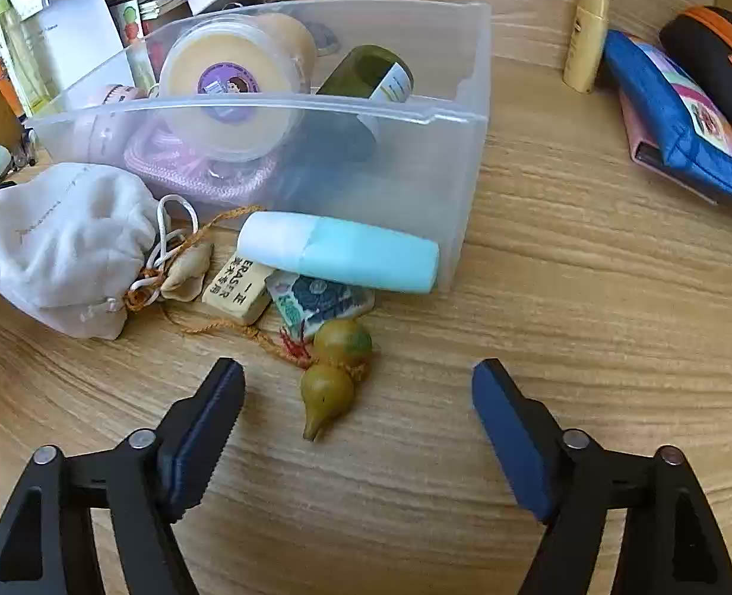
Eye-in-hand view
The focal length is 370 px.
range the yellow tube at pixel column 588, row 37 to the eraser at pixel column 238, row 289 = 32.0 cm
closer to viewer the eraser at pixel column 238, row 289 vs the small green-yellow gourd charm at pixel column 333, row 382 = the small green-yellow gourd charm
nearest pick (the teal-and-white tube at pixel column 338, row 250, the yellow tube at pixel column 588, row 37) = the teal-and-white tube
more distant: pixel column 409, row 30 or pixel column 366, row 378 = pixel column 409, row 30
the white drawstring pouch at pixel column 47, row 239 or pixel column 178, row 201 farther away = pixel column 178, row 201
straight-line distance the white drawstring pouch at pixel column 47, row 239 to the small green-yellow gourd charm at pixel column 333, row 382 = 11.9 cm
